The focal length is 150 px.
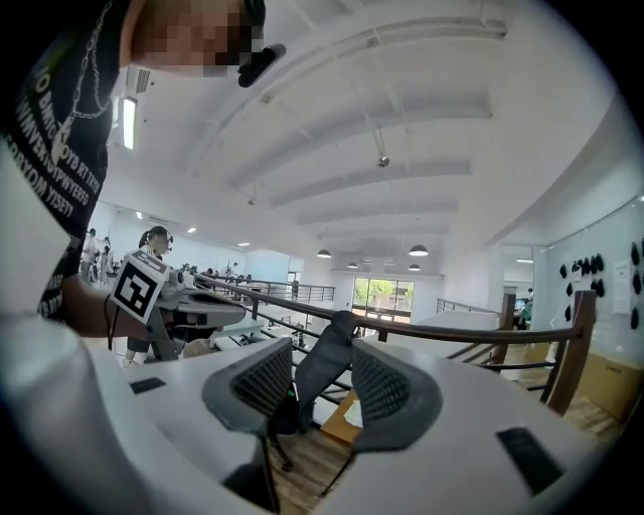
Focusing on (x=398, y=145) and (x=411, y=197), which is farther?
(x=411, y=197)

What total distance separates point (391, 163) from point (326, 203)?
2.334 meters

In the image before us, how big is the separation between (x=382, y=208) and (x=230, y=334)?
15.351 ft

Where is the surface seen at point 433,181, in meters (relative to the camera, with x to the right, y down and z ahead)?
(2.504, -1.820, 2.751)

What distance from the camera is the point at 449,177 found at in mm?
2471

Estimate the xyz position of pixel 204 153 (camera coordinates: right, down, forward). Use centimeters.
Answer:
(-231.1, -214.2, 216.6)

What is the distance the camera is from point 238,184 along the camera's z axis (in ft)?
11.590

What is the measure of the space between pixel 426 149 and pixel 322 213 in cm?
363.4

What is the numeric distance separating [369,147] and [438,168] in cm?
150.8

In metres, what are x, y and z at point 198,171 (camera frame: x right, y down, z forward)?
(-2.913, -2.140, 2.685)

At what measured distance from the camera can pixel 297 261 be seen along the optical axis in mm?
5984

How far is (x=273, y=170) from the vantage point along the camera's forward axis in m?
2.924

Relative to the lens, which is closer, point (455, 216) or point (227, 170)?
point (227, 170)

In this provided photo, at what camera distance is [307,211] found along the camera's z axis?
5160mm

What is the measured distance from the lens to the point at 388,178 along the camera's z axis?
2940 mm

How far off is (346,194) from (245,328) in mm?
3920

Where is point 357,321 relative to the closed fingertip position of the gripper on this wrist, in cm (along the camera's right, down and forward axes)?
(20.0, 27.0, 67.8)

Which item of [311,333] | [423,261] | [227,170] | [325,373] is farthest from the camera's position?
[423,261]

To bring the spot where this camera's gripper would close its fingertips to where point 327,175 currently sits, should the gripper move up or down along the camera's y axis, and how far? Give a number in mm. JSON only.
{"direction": "up", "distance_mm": 2111}

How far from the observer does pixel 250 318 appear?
1456 millimetres

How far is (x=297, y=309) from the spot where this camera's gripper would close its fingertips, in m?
1.263

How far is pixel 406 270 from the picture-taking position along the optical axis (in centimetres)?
558.8

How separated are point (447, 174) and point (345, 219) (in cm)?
331.5

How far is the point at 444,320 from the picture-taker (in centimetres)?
174.5

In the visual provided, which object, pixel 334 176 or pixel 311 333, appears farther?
pixel 334 176

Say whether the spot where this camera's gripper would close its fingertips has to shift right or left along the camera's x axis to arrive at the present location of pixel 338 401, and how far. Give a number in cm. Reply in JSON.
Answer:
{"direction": "right", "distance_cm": 13.5}

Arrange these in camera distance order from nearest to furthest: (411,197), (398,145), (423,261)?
(398,145) → (411,197) → (423,261)
